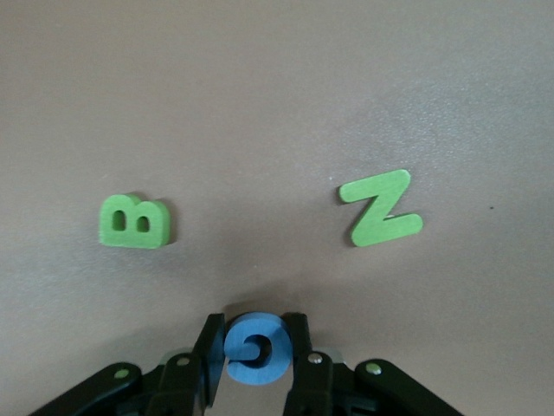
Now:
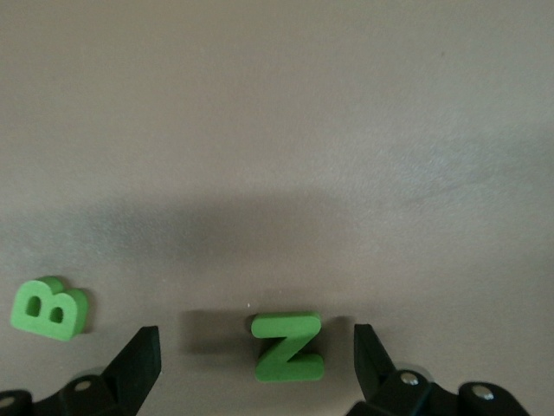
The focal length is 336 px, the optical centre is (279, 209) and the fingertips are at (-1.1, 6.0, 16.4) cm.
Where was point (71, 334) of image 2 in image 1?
[160, 241]
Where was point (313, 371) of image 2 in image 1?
[412, 223]
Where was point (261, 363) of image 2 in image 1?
[358, 227]
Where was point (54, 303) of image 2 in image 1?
[139, 213]
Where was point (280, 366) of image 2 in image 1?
[376, 226]
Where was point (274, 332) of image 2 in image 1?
[365, 193]
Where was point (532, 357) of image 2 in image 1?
out of view
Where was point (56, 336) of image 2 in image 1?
[146, 245]
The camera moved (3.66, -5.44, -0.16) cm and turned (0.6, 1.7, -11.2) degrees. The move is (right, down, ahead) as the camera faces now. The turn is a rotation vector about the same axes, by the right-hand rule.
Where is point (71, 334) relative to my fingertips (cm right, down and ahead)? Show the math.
In image 1: (160, 241)
Lens distortion: small
With the camera's turn undone = (160, 241) rotated by (-0.6, -1.7, 11.2) degrees = (144, 220)
Parallax in y = 220 - 334 = -114 px
Pixels from centre = 220 - 209 = 11 px
Depth = (focal length * move down - pixels from centre * move ahead) / parallax = (336 * (-5.44) - 11 * (-0.16)) / (-114) = (-1827.84 - (-1.76)) / (-114) = -1826.08 / (-114) = 16.0 cm
Right of the camera ~ -10.0 cm
Down from the camera ~ 6.1 cm
From the fingertips = (right, down, depth) - fingertips = (-10.0, 6.1, 16.0) - (-1.1, 6.0, 16.4) = (-8.9, 0.1, -0.4) cm
Would the fingertips close on that exact spot? no
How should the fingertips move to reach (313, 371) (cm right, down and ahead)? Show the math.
In image 1: (412, 223)
Lens distortion: small
With the camera's turn undone = (412, 223) rotated by (-0.6, -1.7, 11.2) degrees = (395, 251)
Parallax in y = 251 - 371 = -120 px
Pixels from centre = 251 - 209 = 42 px
Depth = (focal length * move down - pixels from centre * move ahead) / parallax = (336 * (-5.44) - 42 * (-0.16)) / (-120) = (-1827.84 - (-6.72)) / (-120) = -1821.12 / (-120) = 15.2 cm
Right of the camera = (x - centre x) * depth / focal length = (313 - 279) * 15.2 / 336 = 1.5 cm
Down from the camera = (y - centre y) * depth / focal length = (371 - 209) * 15.2 / 336 = 7.3 cm
From the fingertips = (right, down, depth) - fingertips = (1.5, 7.3, 15.2) - (-1.1, 6.0, 16.4) = (2.6, 1.3, -1.2) cm
Would the fingertips close on that exact spot? maybe
